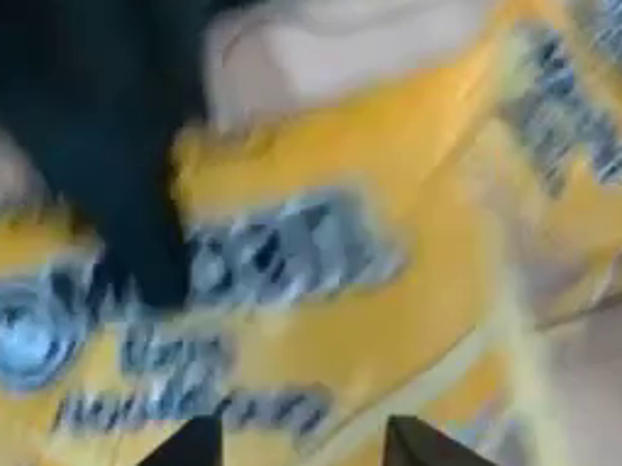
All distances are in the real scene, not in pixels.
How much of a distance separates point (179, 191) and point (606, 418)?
0.29m

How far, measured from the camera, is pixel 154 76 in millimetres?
139

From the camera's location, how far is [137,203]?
0.14 m

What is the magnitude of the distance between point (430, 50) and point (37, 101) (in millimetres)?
373

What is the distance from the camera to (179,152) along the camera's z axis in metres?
0.14

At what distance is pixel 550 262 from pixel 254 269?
23.1cm

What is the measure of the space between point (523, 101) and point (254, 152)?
9.02 inches

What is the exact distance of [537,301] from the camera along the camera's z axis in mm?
363

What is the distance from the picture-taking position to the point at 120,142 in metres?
0.13

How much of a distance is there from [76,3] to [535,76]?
257 mm

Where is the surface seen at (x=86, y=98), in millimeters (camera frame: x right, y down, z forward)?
(-38, -23, 133)

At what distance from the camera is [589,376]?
1.228ft

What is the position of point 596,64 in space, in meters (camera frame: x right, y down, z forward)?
(0.115, -0.068, 0.342)

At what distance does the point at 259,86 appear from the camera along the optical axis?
47.3cm

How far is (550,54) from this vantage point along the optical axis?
0.35m

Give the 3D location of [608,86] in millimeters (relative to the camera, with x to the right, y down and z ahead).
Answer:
(118, -57, 335)

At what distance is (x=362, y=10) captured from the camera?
1.645ft
